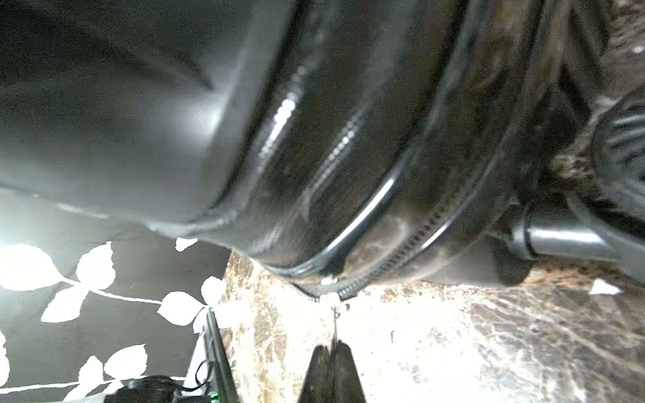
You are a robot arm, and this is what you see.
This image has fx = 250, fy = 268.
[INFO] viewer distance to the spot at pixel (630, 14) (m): 0.11
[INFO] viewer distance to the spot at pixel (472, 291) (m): 0.14
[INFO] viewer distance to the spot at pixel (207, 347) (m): 0.54
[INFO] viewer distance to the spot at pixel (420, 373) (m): 0.15
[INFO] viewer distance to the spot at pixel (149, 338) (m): 0.59
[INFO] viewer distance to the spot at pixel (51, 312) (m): 0.53
